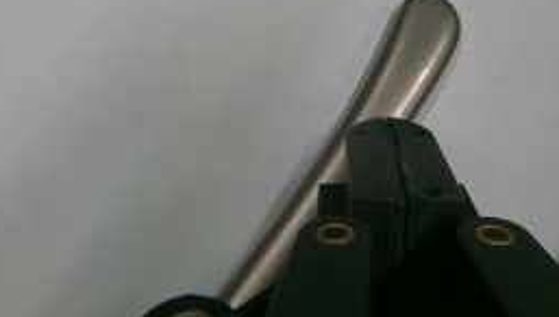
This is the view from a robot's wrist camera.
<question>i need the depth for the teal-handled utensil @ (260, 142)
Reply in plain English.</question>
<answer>I can't tell, because I don't see any teal-handled utensil.</answer>
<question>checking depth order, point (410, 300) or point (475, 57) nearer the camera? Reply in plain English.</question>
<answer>That would be point (410, 300).</answer>
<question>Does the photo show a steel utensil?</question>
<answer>yes</answer>
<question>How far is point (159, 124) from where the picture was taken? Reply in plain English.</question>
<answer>It's about 12.1cm away.</answer>
